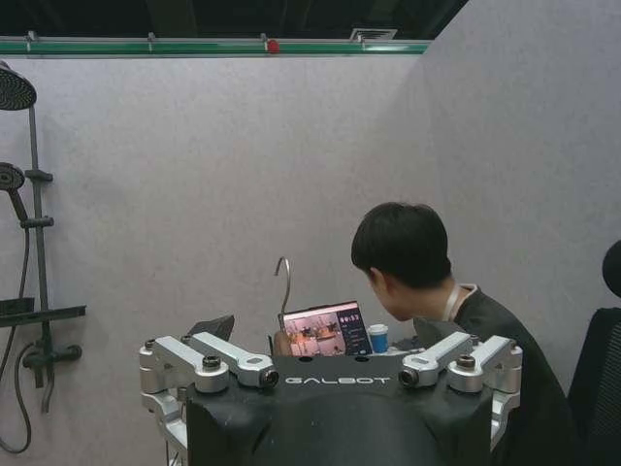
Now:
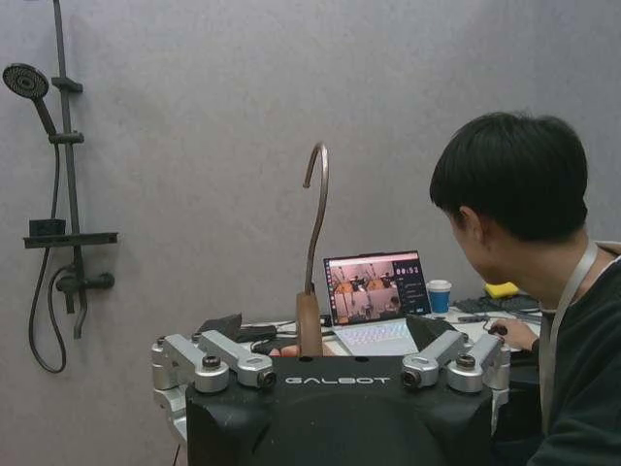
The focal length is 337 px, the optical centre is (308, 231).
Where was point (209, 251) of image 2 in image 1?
[173, 316]
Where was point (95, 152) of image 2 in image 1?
[64, 234]
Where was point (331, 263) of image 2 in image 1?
[284, 317]
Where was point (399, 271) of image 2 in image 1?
[342, 319]
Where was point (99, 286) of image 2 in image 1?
[67, 359]
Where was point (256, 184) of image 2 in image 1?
[214, 253]
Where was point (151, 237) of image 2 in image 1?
[119, 307]
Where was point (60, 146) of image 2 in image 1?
[31, 230]
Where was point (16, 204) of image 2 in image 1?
out of view
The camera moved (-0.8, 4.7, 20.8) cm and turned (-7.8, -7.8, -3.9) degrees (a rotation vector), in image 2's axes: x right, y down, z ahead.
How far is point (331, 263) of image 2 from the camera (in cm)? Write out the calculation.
In image 1: (284, 317)
Lens distortion: small
With the camera's turn undone = (284, 317) rotated by (7.8, 7.8, 3.9) degrees = (326, 269)
Disparity in y = 269 - 263 = 6 px, too small to triangulate
Estimated depth ≈ 102.1 cm
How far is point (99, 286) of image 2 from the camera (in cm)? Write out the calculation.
In image 1: (67, 359)
Lens distortion: too large to triangulate
Estimated depth ≈ 110.5 cm
